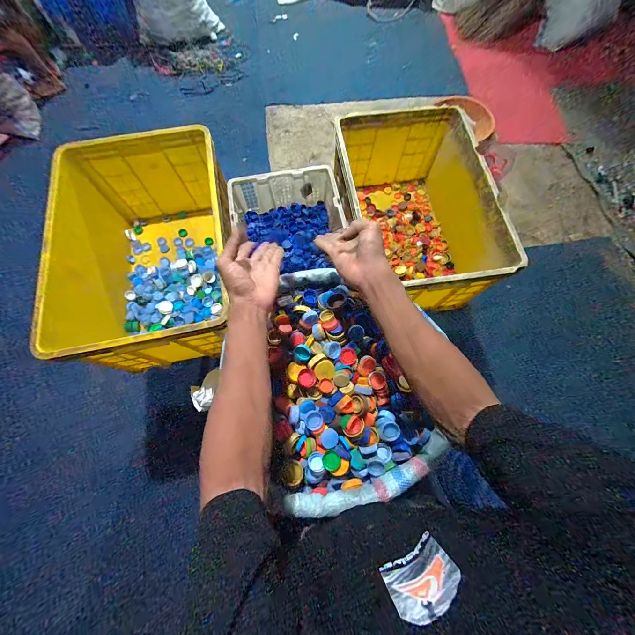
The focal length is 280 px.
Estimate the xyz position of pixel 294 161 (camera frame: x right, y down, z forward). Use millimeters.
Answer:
(-141, -947, 1673)

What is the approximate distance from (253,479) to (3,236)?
2735 mm

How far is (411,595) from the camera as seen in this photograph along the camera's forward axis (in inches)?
9.32

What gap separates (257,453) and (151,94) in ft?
8.665

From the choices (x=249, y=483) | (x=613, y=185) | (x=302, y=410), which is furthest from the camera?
(x=613, y=185)

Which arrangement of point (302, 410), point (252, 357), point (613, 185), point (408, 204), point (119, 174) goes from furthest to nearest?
point (613, 185)
point (408, 204)
point (119, 174)
point (302, 410)
point (252, 357)

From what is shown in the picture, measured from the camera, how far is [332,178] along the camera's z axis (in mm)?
901

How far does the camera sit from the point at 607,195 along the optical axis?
1.753 metres

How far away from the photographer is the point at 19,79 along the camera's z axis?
173.8 centimetres

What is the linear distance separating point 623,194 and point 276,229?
2198 mm

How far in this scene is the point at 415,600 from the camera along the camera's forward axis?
23.3cm

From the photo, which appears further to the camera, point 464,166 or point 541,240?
point 541,240

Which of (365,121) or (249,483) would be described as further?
(365,121)

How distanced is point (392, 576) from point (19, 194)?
9.554 feet

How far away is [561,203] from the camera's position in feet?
5.032

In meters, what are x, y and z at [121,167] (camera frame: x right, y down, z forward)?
(-0.615, -0.469, 0.863)

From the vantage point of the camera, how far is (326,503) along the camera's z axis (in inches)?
17.51

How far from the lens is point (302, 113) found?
1.953 metres

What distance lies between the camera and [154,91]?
1963 mm

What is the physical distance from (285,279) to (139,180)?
731 millimetres

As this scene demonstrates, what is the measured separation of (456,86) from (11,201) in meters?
3.264

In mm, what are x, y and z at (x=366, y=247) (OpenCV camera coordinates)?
(66, -94, 371)

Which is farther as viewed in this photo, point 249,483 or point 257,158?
point 257,158
